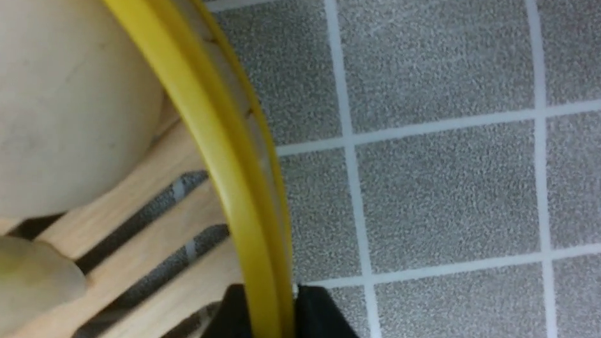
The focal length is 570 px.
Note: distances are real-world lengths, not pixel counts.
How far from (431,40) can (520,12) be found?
21mm

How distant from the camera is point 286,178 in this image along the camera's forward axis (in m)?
0.150

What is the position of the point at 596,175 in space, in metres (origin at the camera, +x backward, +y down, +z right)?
(-0.151, 0.002, 0.074)

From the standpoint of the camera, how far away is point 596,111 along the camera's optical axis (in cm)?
14.8

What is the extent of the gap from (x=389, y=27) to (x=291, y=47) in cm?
2.4

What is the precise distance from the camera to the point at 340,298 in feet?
0.514

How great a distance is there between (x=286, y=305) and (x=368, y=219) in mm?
61

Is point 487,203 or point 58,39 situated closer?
point 58,39

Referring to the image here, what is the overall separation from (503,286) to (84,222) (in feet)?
0.358

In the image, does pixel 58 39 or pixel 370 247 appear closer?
pixel 58 39

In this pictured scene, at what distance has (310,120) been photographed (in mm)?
148

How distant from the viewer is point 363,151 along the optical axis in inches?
5.89

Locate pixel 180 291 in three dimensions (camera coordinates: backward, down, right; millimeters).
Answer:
(-142, 31, -30)

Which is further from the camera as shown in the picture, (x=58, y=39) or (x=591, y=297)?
(x=591, y=297)

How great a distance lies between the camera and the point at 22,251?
5.52 inches

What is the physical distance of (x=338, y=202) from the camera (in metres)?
0.151

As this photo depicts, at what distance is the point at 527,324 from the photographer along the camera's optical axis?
0.157 metres

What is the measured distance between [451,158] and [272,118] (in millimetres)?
47

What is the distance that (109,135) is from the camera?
117 millimetres

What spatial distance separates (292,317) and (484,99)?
81 millimetres

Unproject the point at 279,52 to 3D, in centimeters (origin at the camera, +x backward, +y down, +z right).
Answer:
(-14.5, -2.9, -0.5)
